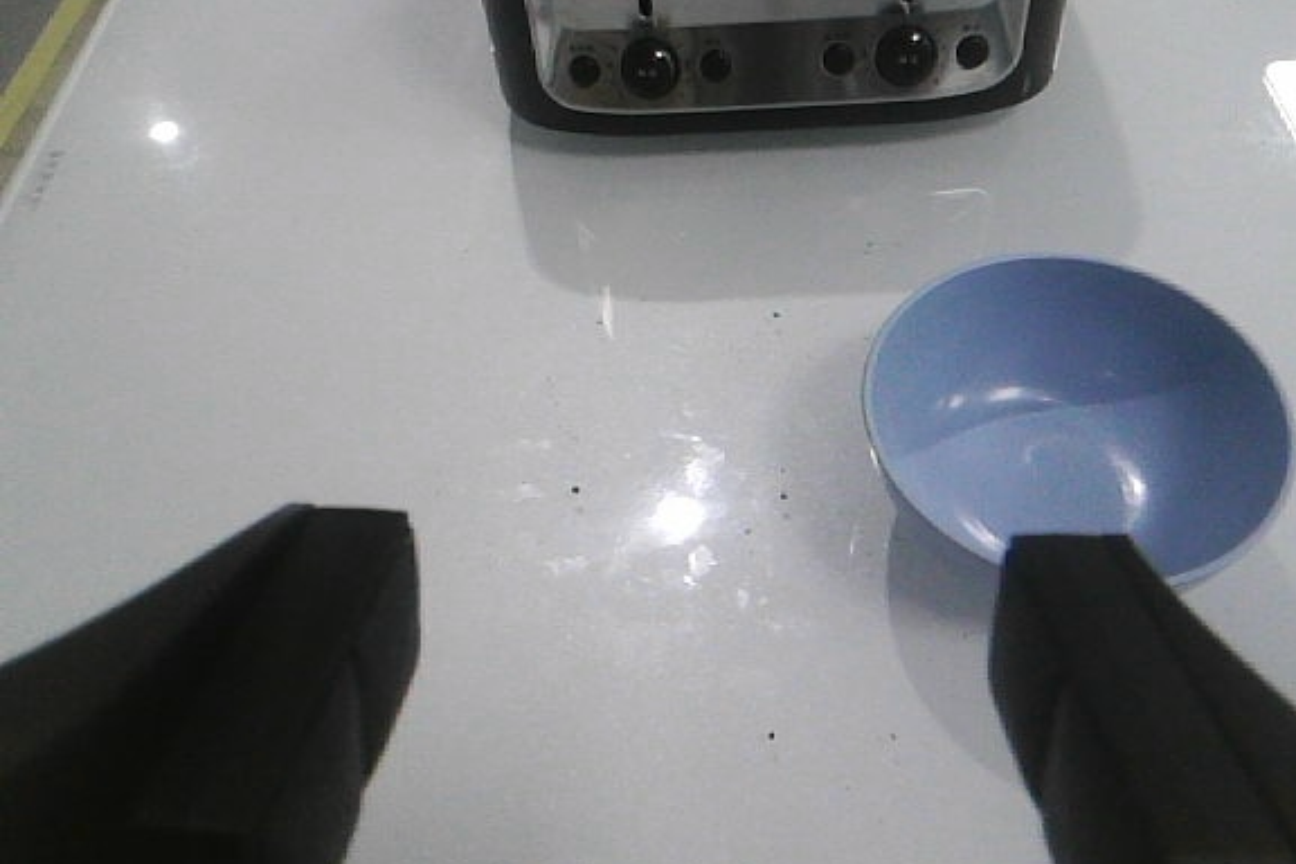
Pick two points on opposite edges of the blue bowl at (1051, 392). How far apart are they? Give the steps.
Actual span ≈ 13.2 cm
Edges: (865, 391), (1290, 438)
Span in the image = √((1290 - 865)² + (438 - 391)²) = 428 px
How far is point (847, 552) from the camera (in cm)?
39.0
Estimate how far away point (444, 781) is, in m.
0.347
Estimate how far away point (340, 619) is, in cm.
9.2
